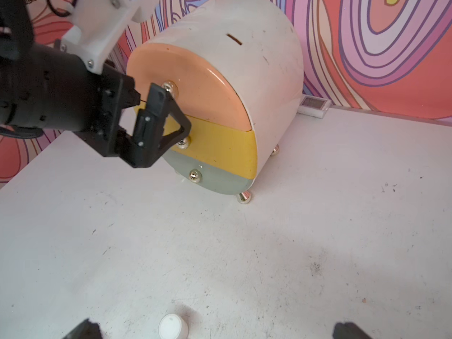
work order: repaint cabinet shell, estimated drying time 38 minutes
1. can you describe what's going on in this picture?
a black robot gripper is in front of a rounded white cabinet with colored front panels and shiny knobs, standing on a scuffed white surface. behind it is a bright wall covering with swirly patterns, and a small round white object sits near the bottom edge.
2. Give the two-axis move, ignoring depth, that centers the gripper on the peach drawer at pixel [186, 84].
4.6 centimetres to the left; 7.2 centimetres up
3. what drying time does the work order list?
38 minutes
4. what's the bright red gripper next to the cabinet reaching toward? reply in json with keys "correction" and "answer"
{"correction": "the gripper is black, not bright red", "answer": "the front of the cabinet"}
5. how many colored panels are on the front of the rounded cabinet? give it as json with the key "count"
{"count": 3}
